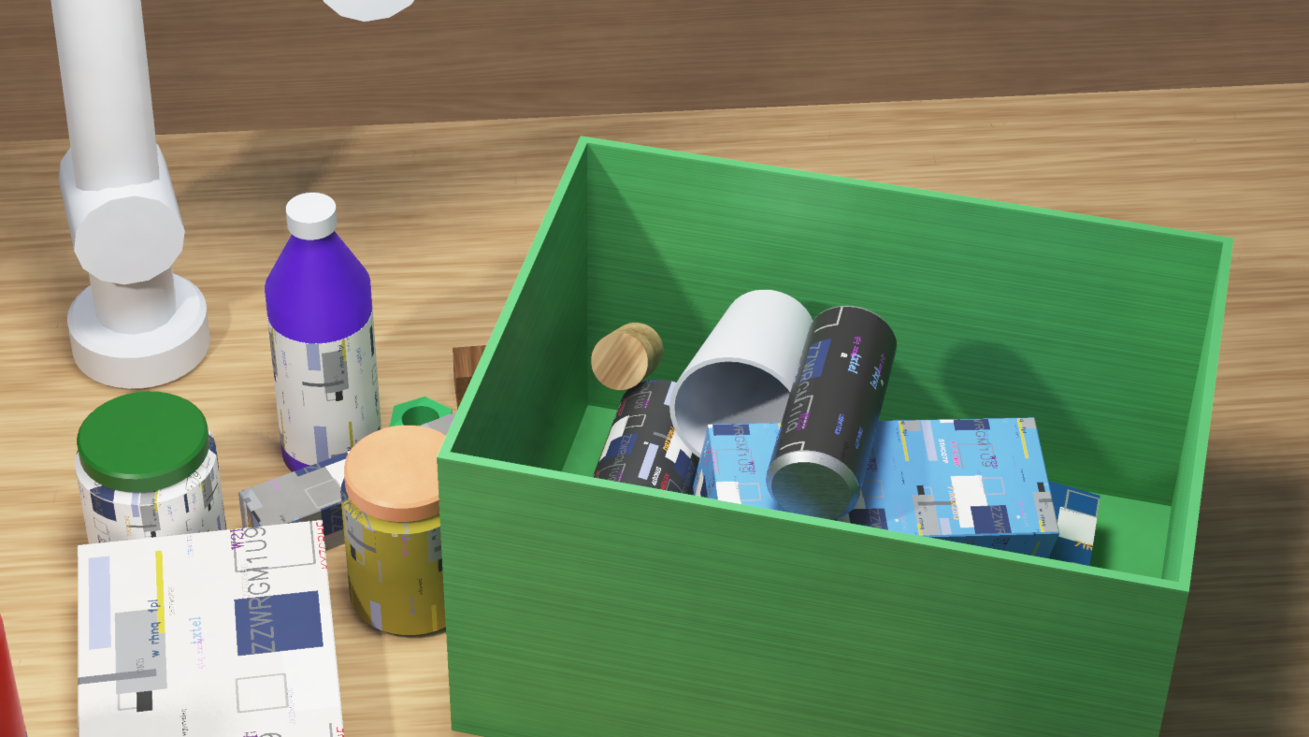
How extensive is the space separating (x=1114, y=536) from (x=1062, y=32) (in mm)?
1704

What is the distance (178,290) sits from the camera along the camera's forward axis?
1.813 m

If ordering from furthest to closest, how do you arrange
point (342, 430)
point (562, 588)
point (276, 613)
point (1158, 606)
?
point (342, 430) > point (276, 613) > point (562, 588) > point (1158, 606)

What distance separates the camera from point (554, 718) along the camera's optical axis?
1536mm

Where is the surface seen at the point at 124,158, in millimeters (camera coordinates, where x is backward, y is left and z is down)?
(-1685, 336, -133)

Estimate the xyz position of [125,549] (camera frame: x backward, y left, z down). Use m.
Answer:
(-1.601, 0.318, 0.109)

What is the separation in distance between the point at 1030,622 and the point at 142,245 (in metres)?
0.655

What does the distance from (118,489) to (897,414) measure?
497 mm

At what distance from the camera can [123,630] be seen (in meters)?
1.550

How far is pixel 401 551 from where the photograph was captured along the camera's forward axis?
1.567m

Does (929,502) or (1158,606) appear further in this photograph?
(929,502)

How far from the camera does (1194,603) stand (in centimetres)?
165.2

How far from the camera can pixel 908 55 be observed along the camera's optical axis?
3.255 m

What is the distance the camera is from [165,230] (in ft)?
5.628

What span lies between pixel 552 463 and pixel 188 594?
0.254 metres

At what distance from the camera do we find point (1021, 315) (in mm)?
1642

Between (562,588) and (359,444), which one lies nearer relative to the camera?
(562,588)
